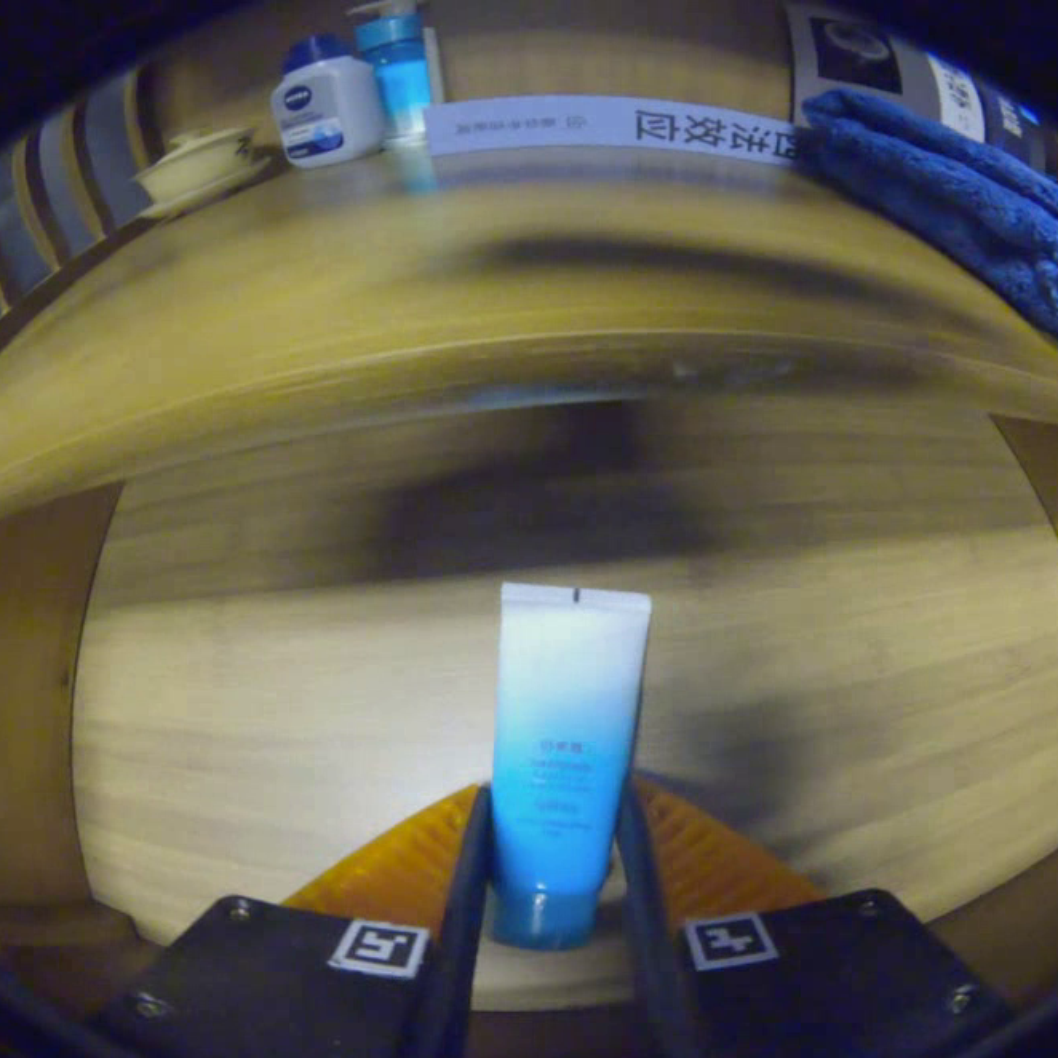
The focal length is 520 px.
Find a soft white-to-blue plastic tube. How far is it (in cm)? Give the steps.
Location: (563, 751)
Edge pixels: (492, 764), (628, 773)
Span in the image = √((628 - 492)² + (773 - 764)²) = 136 px
Actual span ≈ 3.4 cm
Depth = focal length × actual span / span in the image = 520 × 3.4 / 136 = 13.0 cm
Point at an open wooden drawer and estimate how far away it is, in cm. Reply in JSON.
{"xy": [882, 705], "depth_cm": 15.2}
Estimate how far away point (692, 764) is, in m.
0.15
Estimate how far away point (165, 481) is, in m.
0.20
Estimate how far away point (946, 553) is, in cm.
16.9
